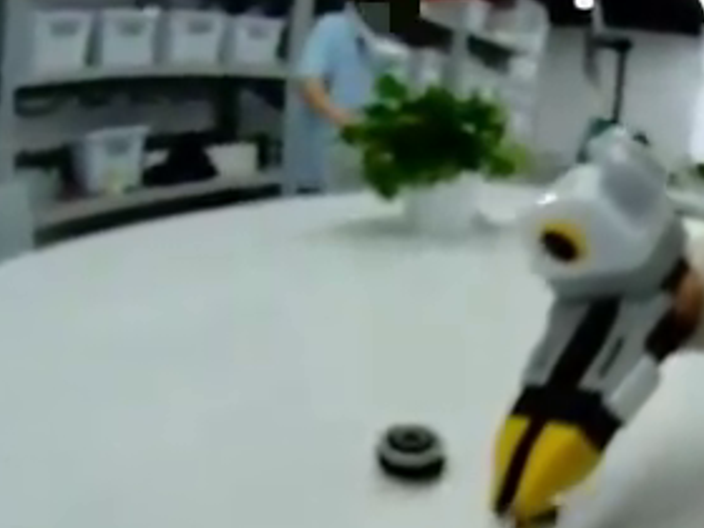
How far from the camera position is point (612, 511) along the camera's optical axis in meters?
0.261

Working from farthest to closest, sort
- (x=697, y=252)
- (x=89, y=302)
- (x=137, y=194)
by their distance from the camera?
(x=137, y=194)
(x=89, y=302)
(x=697, y=252)

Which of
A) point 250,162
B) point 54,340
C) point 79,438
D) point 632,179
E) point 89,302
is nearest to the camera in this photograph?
point 632,179

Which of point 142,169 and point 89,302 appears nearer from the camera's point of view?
point 89,302

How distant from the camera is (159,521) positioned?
0.265m

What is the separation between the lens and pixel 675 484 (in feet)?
0.912

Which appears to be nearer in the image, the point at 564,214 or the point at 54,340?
the point at 564,214

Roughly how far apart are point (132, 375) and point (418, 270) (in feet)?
1.459

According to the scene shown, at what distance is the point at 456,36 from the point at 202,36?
2.059 meters

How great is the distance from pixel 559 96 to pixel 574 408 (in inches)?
210.79

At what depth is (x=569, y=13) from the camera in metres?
4.820

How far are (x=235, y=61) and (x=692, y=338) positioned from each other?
2.453m

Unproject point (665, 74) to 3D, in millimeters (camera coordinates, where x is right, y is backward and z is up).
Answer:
(2891, -4425, 2044)

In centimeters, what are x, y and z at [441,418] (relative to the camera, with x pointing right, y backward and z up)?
(6.3, -37.1, -11.1)

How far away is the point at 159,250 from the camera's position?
0.905 metres

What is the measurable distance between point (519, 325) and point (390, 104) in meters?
0.598

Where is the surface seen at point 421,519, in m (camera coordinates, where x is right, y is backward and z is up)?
(0.034, -0.266, -0.138)

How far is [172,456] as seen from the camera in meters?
0.328

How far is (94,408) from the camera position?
38.7 centimetres

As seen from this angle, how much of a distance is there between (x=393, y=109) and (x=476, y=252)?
32.5 centimetres

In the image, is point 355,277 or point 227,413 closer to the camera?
point 227,413

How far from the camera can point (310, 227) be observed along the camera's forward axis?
1068mm

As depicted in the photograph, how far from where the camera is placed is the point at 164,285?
707 mm
